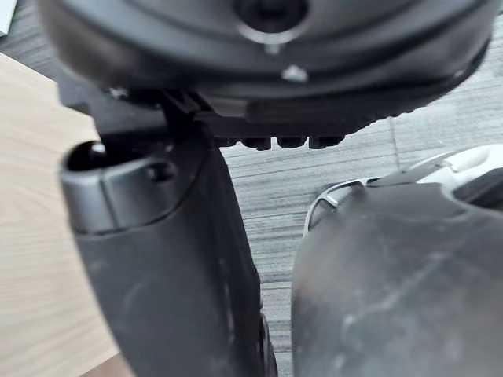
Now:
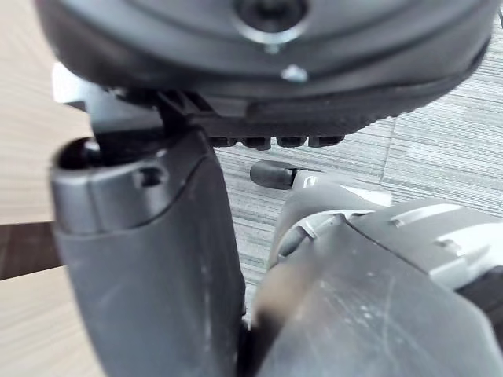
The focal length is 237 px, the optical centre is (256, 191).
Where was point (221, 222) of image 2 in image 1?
on the gripper
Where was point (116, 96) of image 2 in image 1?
moved
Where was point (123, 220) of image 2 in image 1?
moved
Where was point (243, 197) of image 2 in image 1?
[275, 257]
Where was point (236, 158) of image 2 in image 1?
[256, 220]
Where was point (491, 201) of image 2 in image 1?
out of view
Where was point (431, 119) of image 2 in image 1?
[427, 124]
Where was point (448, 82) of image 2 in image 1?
on the gripper
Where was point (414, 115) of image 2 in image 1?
[409, 126]
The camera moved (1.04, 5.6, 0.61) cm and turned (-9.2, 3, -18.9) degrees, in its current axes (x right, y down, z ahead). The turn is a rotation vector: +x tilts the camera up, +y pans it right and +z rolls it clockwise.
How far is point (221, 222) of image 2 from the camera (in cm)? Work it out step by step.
Same point in image 1: it moves with the camera, so can't triangulate
Depth by eye ≈ 6.9 cm
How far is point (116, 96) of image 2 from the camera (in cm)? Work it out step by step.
Same point in image 1: it moved, so can't triangulate
Depth by eye ≈ 5.2 cm
